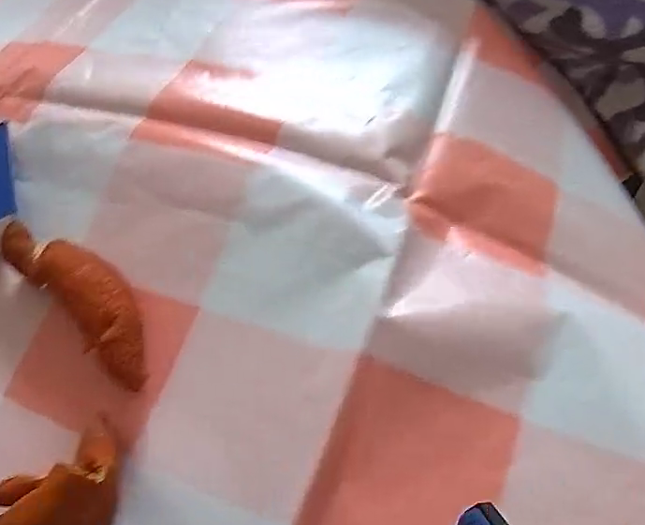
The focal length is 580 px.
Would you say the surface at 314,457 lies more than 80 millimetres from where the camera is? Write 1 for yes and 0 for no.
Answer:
1
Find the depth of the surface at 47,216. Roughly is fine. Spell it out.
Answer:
Two hundred fourteen millimetres.
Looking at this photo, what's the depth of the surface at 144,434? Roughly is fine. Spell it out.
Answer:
One hundred seventy-one millimetres.
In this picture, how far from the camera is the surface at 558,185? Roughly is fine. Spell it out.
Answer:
Two hundred thirty-one millimetres.
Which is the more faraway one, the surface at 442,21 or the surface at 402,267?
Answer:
The surface at 442,21.
